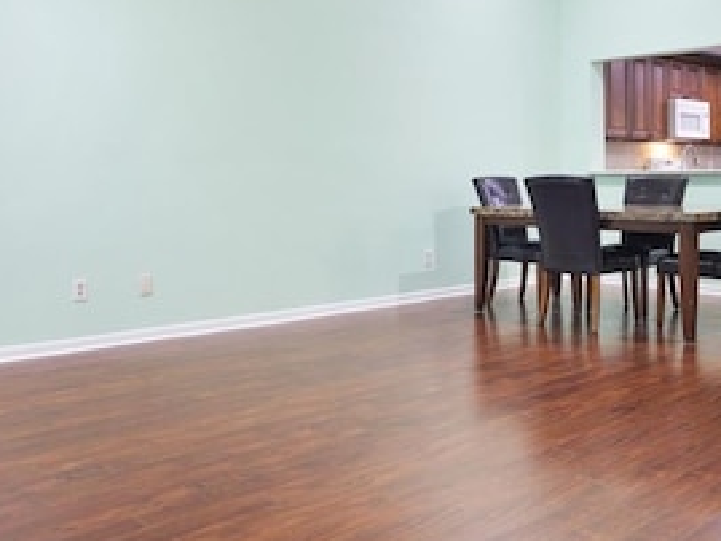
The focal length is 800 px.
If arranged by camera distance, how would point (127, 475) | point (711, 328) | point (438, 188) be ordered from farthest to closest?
point (438, 188) → point (711, 328) → point (127, 475)

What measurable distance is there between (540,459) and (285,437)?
0.94m

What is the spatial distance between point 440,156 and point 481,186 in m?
0.44

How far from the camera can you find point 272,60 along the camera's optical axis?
5152 millimetres

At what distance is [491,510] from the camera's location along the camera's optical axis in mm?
2375

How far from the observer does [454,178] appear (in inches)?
239

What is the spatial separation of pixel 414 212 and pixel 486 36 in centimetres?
157

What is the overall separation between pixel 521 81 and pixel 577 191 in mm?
2277

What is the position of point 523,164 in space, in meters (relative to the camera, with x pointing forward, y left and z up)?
(6.47, -1.35, 0.89)

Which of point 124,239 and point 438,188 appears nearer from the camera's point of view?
point 124,239

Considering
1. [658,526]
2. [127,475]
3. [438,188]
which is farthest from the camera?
[438,188]

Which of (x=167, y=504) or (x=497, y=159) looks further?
(x=497, y=159)

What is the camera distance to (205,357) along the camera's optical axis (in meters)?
4.40

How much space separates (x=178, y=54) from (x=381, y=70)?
150cm

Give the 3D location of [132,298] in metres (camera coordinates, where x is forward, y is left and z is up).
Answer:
(4.84, 1.33, -0.14)

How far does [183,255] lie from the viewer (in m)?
4.97

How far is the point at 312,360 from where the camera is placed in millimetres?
4262

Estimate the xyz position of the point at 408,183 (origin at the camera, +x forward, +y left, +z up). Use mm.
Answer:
(5828, -361, 656)

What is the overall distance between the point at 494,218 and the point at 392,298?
3.48 feet

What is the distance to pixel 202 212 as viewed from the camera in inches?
197

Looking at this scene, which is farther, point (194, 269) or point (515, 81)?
point (515, 81)

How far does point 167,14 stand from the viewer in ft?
15.6

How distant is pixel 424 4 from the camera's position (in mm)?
5777
